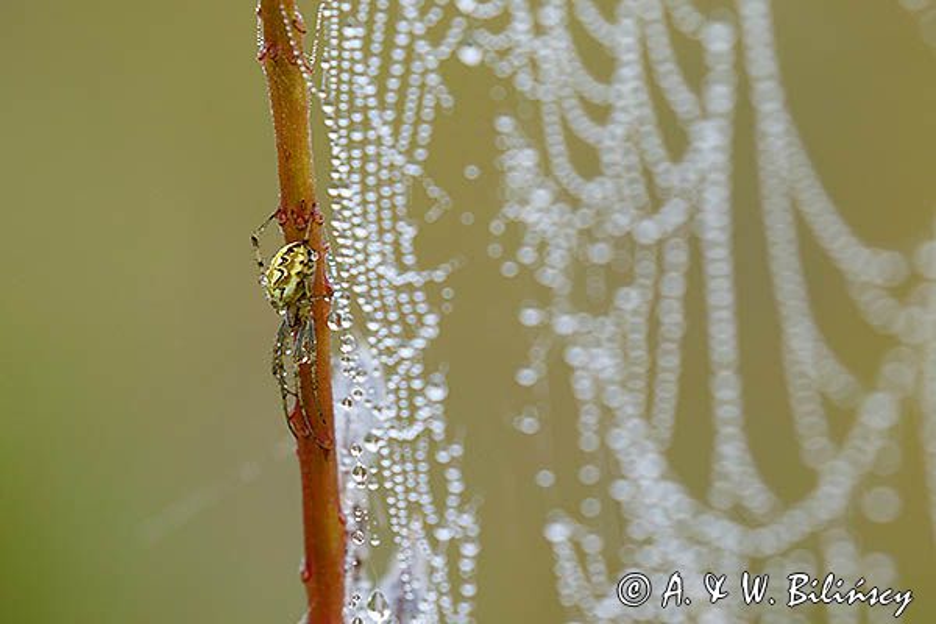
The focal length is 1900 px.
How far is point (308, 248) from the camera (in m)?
0.156
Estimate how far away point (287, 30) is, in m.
0.150
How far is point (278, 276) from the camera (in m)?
0.157
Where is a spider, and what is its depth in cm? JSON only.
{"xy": [294, 315], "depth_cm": 16.2}
